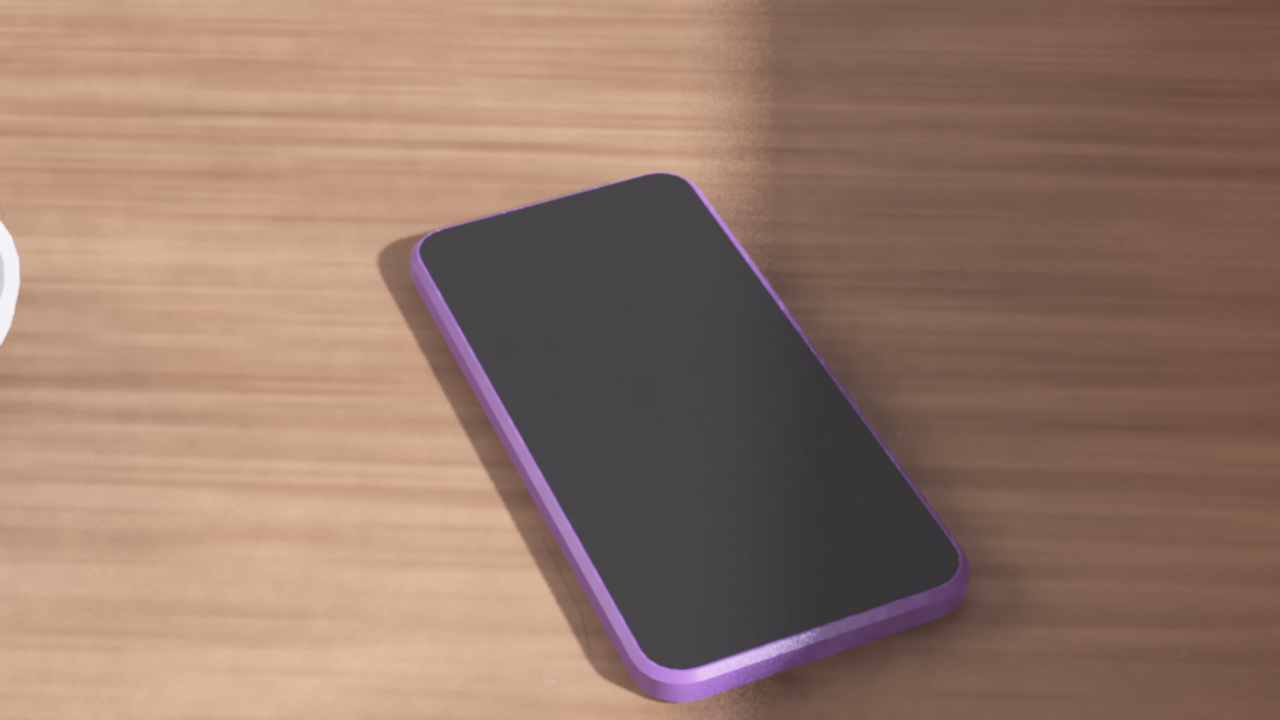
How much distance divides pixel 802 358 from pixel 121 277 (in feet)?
0.503

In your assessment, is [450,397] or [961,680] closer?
[961,680]

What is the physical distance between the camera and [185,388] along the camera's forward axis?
1.582 feet

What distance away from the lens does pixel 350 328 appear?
0.496 m

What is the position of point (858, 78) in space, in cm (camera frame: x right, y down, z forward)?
(5.3, -6.9, 56.3)

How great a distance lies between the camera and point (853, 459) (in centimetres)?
45.3

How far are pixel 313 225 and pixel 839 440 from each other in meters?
0.139

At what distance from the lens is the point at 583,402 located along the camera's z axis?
0.466 m

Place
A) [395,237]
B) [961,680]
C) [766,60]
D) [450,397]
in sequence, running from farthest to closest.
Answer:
[766,60] → [395,237] → [450,397] → [961,680]

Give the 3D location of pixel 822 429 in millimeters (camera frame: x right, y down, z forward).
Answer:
(36, 14, 459)

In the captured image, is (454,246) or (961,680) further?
(454,246)

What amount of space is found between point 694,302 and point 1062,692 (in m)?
0.120

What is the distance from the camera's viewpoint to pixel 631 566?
1.417 ft

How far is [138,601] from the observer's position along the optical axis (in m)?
0.438

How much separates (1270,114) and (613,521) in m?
0.211

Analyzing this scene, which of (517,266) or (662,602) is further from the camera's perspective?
(517,266)

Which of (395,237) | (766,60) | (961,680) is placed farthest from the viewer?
(766,60)

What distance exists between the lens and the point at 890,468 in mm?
451

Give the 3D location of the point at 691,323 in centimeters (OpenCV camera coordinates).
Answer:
(1.1, -0.8, 48.3)

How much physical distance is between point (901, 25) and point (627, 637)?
0.221 metres

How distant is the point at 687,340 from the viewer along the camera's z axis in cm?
47.9

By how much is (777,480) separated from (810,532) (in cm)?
1.5

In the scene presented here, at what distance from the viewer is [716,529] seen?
439 millimetres
